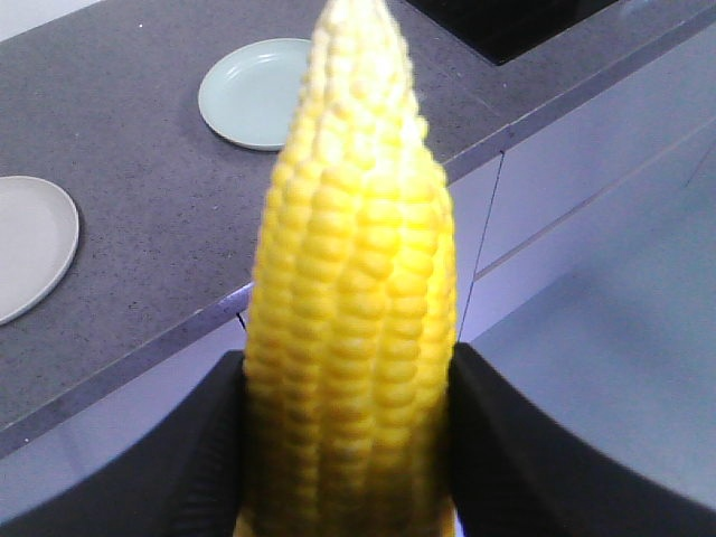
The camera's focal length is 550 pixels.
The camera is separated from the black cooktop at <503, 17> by 79.2 cm.
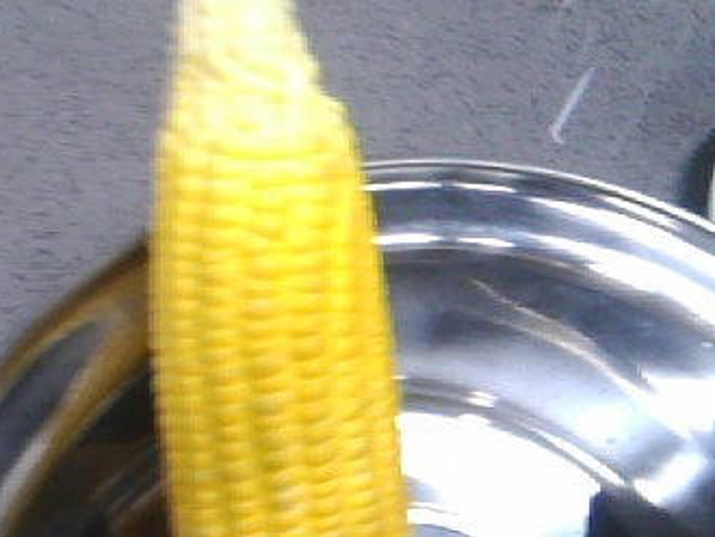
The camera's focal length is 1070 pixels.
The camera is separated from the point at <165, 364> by 19.4 cm.
